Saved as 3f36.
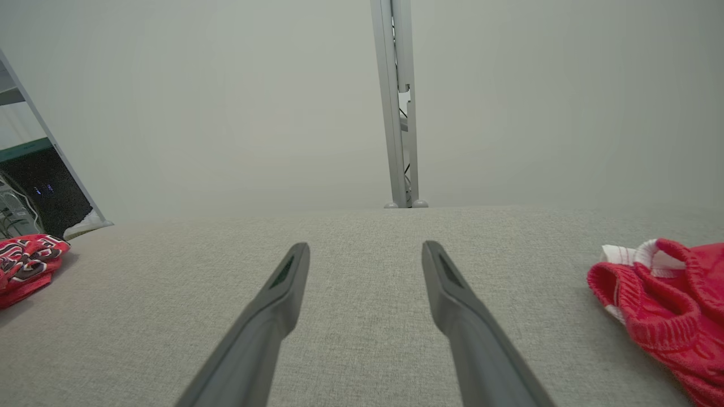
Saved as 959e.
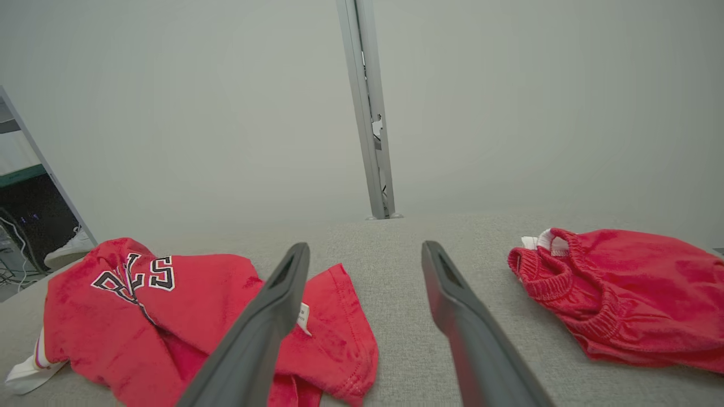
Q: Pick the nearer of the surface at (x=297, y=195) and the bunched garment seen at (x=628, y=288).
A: bunched garment seen at (x=628, y=288)
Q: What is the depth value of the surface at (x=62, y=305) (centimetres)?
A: 27.2
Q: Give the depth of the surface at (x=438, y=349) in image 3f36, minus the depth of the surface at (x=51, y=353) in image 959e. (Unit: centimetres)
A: -5.9
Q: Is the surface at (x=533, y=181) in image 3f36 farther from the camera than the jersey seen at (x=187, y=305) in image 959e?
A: yes
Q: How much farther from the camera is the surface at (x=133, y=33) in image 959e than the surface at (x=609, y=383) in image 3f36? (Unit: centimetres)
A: 47.7
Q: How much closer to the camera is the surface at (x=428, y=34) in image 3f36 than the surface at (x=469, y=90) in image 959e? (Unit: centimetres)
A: 9.2
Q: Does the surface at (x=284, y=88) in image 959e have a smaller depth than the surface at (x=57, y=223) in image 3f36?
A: yes
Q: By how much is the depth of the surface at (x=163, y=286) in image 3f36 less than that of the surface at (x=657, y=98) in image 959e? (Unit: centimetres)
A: 25.4
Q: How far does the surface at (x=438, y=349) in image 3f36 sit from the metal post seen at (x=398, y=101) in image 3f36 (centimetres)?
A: 53.1
